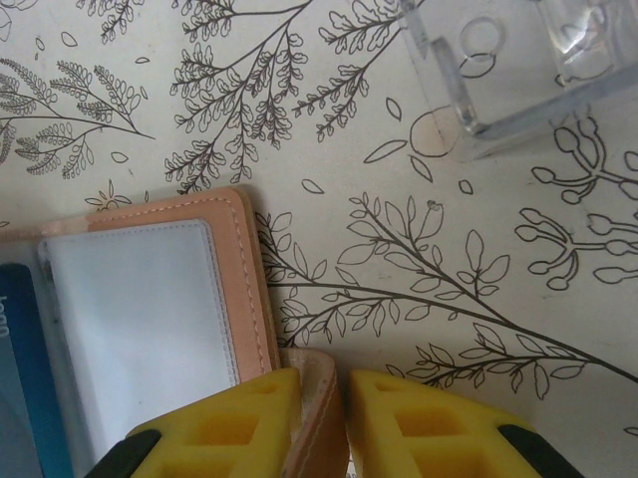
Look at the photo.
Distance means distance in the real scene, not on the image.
[INFO] est. distance point (285, 272) to point (215, 111): 4.3 cm.
[INFO] est. distance point (533, 77) to point (388, 100): 2.6 cm.
[INFO] est. distance point (623, 427) to point (131, 161): 12.8 cm.
